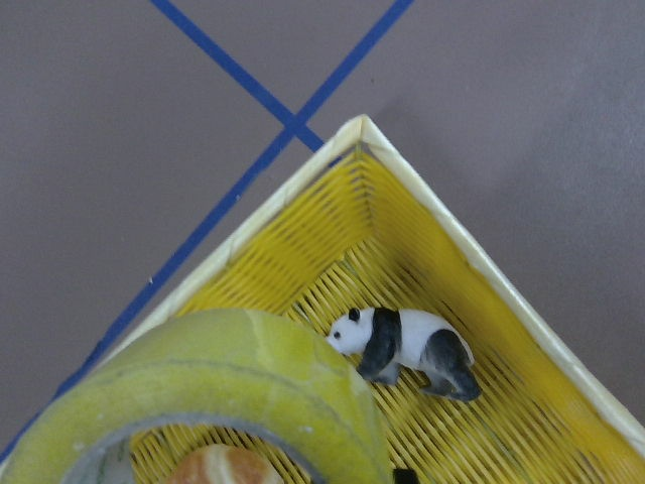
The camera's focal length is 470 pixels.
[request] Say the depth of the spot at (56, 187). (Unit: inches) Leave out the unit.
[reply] 14.2
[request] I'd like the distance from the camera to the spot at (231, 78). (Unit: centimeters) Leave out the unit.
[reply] 33.9
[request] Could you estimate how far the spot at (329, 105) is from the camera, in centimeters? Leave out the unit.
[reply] 32.2
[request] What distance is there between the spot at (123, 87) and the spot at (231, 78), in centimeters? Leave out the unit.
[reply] 8.8
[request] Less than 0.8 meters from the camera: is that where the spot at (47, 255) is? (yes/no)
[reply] yes
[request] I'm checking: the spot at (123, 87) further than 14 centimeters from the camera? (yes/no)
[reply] yes
